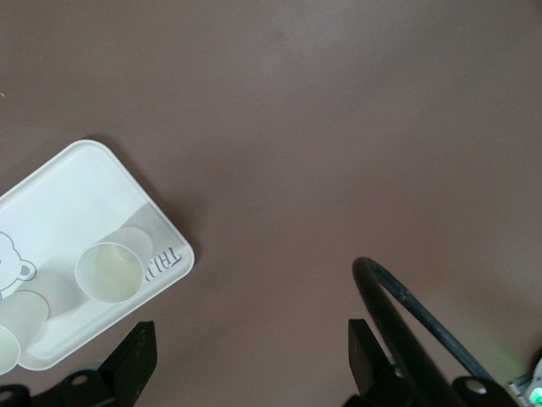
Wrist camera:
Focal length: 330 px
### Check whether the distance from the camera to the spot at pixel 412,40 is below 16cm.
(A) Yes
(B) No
B

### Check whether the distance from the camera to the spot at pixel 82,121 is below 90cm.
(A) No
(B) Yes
B

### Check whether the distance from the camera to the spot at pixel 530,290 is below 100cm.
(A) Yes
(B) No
A

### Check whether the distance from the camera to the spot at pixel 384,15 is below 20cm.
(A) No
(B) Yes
A

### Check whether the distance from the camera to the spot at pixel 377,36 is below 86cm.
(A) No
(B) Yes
B

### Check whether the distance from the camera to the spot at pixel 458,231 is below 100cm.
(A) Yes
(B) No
A

